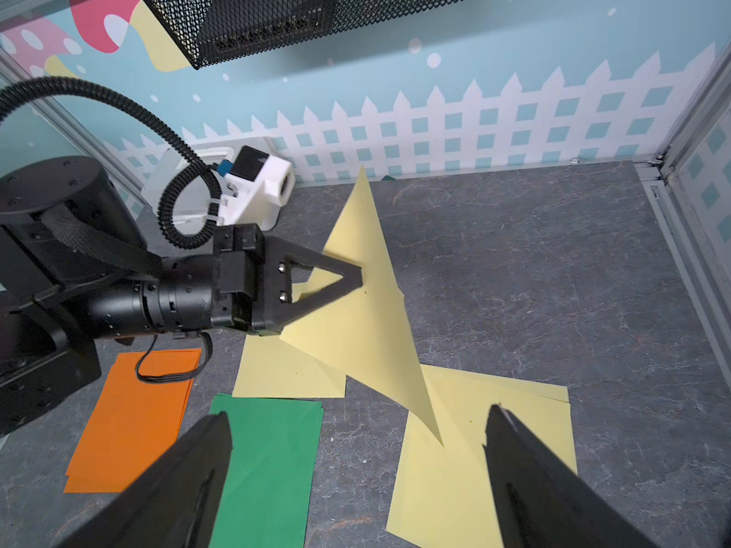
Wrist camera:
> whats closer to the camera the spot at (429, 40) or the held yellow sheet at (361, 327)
the held yellow sheet at (361, 327)
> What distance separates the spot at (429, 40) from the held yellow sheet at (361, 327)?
46.0 cm
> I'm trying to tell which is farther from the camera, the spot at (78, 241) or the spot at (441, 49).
the spot at (441, 49)
